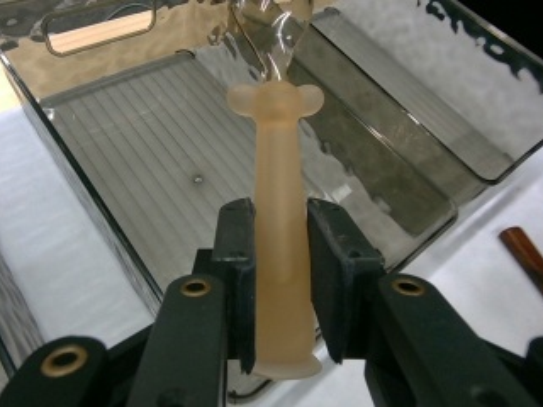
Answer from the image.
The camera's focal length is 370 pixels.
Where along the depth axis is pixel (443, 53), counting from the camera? 35.3cm.
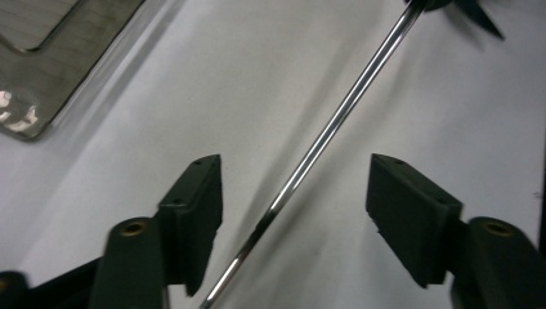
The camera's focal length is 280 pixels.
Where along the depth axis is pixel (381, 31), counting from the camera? 16.9cm.
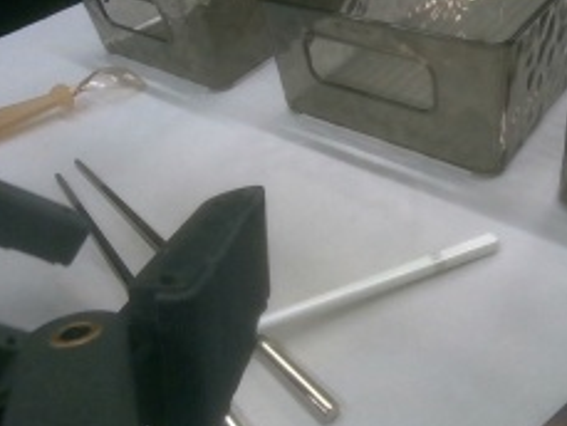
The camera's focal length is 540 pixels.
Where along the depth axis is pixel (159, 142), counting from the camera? 35.6cm.
